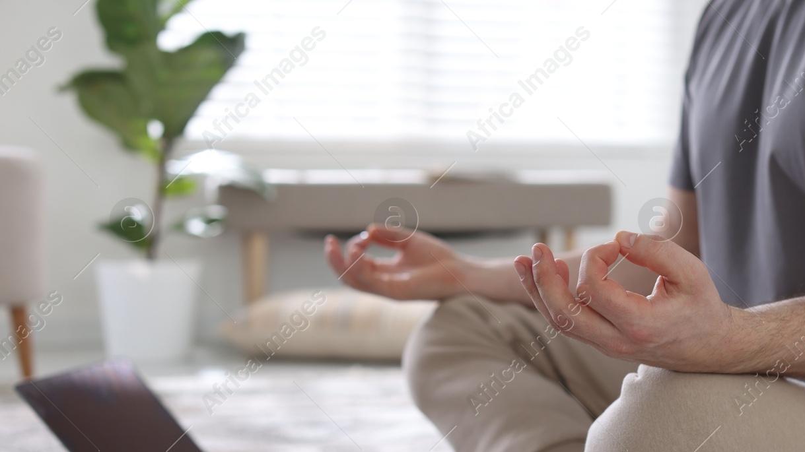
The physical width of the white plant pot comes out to 0.21 m.
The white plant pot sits 2.93 m from the camera.
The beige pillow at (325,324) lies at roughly 2.85 m from the camera.
